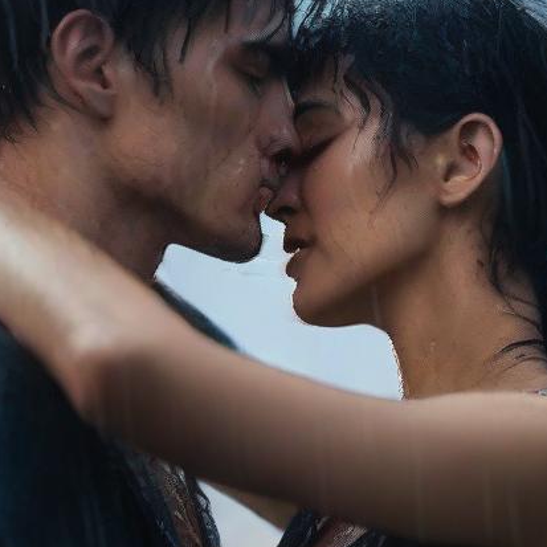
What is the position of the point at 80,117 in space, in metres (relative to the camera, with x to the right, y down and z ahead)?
(-0.17, -0.13, 1.33)

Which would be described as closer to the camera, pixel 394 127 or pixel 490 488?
pixel 490 488

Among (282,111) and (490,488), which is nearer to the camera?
(490,488)

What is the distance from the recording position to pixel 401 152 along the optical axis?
1.46 metres

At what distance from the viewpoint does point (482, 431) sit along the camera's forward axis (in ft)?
3.74

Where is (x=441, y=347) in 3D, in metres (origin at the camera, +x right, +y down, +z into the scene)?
(0.16, 0.07, 1.46)

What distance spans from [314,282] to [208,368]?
1.59 feet

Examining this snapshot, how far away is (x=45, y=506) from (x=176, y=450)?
10 centimetres

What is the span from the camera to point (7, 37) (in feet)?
4.47

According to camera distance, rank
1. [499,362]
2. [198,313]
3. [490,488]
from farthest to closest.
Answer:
1. [198,313]
2. [499,362]
3. [490,488]

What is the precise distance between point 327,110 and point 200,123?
0.66 ft

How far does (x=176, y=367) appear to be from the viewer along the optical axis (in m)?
1.01

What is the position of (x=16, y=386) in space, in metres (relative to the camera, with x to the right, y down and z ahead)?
(-0.17, 0.08, 1.05)

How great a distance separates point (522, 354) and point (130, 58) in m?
0.44

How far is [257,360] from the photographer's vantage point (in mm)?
1094

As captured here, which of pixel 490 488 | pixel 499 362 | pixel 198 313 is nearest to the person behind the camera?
pixel 490 488

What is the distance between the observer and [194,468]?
40.8 inches

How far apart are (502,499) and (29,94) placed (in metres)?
0.53

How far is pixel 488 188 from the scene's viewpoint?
1477 millimetres

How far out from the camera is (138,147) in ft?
4.36

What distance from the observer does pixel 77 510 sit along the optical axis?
106cm

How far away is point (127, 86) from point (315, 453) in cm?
42
